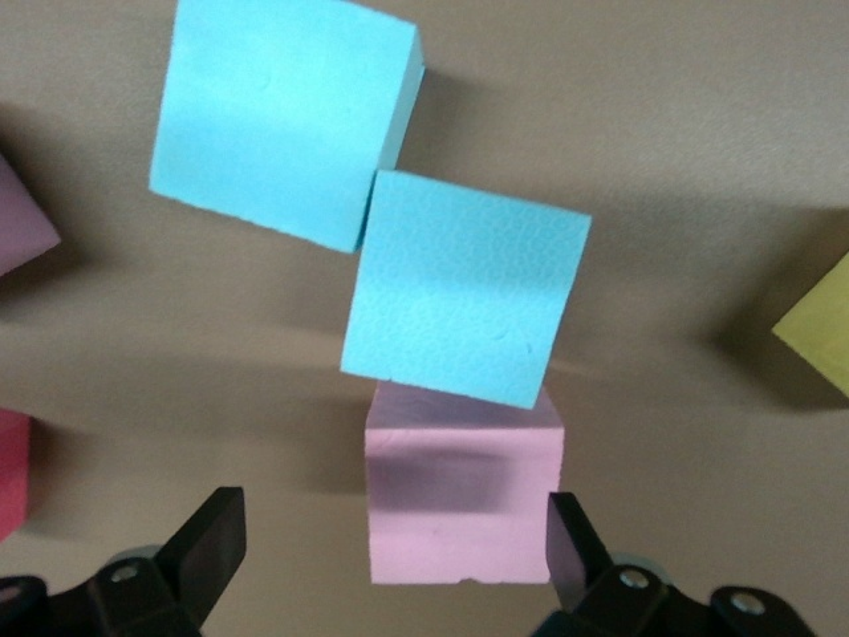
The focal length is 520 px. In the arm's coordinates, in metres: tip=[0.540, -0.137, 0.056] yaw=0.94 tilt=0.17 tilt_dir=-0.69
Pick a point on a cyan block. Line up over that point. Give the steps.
Cyan block: pixel (467, 275)
Going straight down, the gripper lands at: (397, 511)
Error right in the picture ≈ 0.022 m
Error up in the picture ≈ 0.078 m
Picture right, in the arm's axes = (cos(yaw), sin(yaw)) = (cos(0.94), sin(0.94)) = (0.590, 0.808)
Picture up, in the arm's axes = (-sin(yaw), cos(yaw)) = (-0.808, 0.590)
Move = error right × picture right + error up × picture up = 0.022 × (0.590, 0.808) + 0.078 × (-0.808, 0.590) = (-0.050, 0.064) m
Goal = tip + move = (0.540, -0.137) + (-0.050, 0.064) = (0.490, -0.073) m
Length of the move = √((-0.050)² + 0.064²) = 0.081 m
Lined up already (within 0.02 m)? 0.081 ≥ 0.02, so no
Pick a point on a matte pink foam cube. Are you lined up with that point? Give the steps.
Matte pink foam cube: pixel (13, 424)
Going straight down, the gripper lands at: (397, 511)
Error right in the picture ≈ -0.169 m
Error up in the picture ≈ 0.007 m
Picture right, in the arm's axes = (cos(yaw), sin(yaw)) = (cos(0.94), sin(0.94)) = (0.590, 0.808)
Picture up, in the arm's axes = (-sin(yaw), cos(yaw)) = (-0.808, 0.590)
Move = error right × picture right + error up × picture up = -0.169 × (0.590, 0.808) + 0.007 × (-0.808, 0.590) = (-0.105, -0.132) m
Goal = tip + move = (0.540, -0.137) + (-0.105, -0.132) = (0.435, -0.269) m
Length of the move = √((-0.105)² + (-0.132)²) = 0.169 m
Lined up (within 0.02 m)? 0.169 ≥ 0.02, so no
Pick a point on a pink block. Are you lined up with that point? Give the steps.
Pink block: pixel (464, 470)
Going straight down, the gripper lands at: (397, 511)
Error right in the picture ≈ 0.022 m
Error up in the picture ≈ 0.015 m
Picture right, in the arm's axes = (cos(yaw), sin(yaw)) = (cos(0.94), sin(0.94)) = (0.590, 0.808)
Picture up, in the arm's axes = (-sin(yaw), cos(yaw)) = (-0.808, 0.590)
Move = error right × picture right + error up × picture up = 0.022 × (0.590, 0.808) + 0.015 × (-0.808, 0.590) = (0.001, 0.027) m
Goal = tip + move = (0.540, -0.137) + (0.001, 0.027) = (0.541, -0.110) m
Length of the move = √(0.001² + 0.027²) = 0.027 m
Lined up (within 0.02 m)? 0.027 ≥ 0.02, so no
